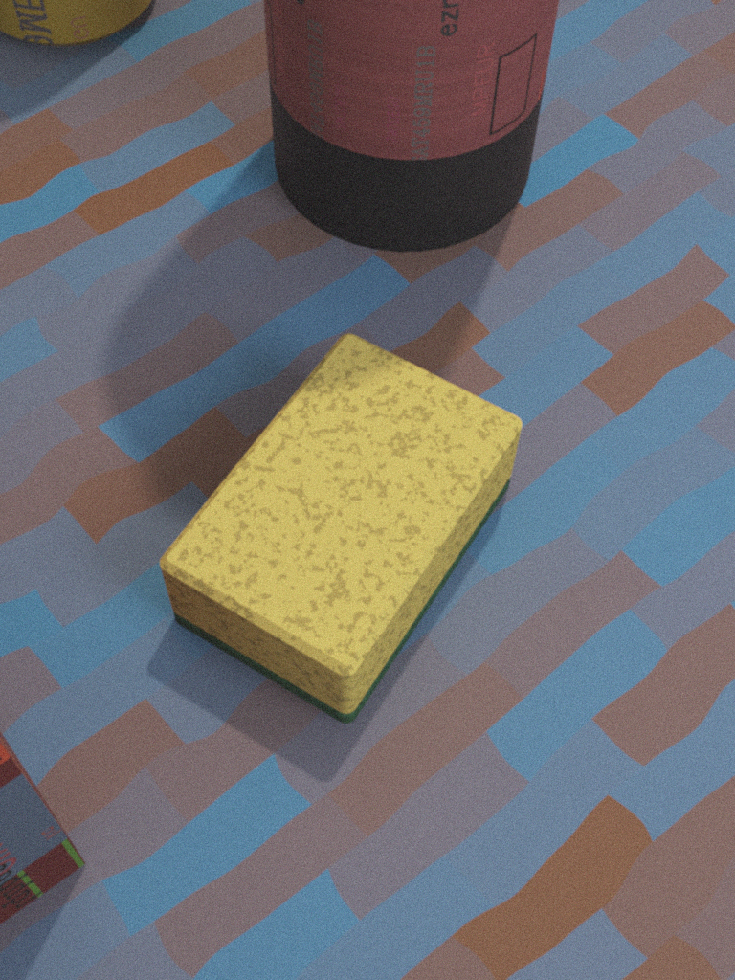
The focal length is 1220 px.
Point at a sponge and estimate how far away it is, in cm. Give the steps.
Pixel: (342, 524)
Edge pixels: (242, 662), (433, 374)
Size in the image = √((433 − 242)² + (662 − 374)²) = 346 px
Physical size ≈ 9.2 cm
Depth = focal length × physical size / size in the image = 1220 × 9.2 / 346 = 32.4 cm
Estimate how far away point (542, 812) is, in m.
0.302
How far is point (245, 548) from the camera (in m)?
0.301
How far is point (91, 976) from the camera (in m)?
0.281
